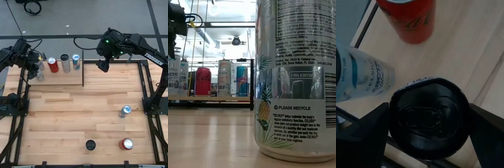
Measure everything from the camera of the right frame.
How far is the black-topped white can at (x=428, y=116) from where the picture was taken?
9.8 cm.
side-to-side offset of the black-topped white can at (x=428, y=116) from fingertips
0.3 cm to the left.
